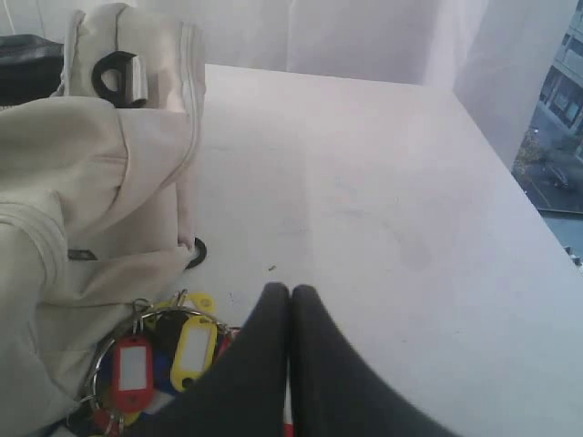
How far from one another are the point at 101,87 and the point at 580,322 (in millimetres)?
366

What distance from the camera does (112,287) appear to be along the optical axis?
0.27 m

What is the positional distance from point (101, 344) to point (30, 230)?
0.299 ft

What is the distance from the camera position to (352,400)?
2.69 inches

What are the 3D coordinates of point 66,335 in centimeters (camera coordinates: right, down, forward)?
(-11.9, 7.3, 24.0)

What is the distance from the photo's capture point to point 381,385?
74mm

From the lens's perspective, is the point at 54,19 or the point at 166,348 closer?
the point at 166,348

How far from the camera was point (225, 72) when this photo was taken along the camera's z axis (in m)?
0.69

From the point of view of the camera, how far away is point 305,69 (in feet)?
2.47

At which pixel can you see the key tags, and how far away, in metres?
(155,350), 0.255 metres

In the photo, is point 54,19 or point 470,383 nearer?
point 470,383

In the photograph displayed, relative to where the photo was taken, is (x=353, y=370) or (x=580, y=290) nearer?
(x=353, y=370)

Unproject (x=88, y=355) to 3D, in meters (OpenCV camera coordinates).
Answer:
(-0.108, 0.085, 0.244)

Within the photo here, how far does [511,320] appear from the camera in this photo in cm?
32.6

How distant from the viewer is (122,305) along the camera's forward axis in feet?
0.88

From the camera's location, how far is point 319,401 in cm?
6.7

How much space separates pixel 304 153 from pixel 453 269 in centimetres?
20.8

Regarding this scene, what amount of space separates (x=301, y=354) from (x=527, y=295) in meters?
0.32
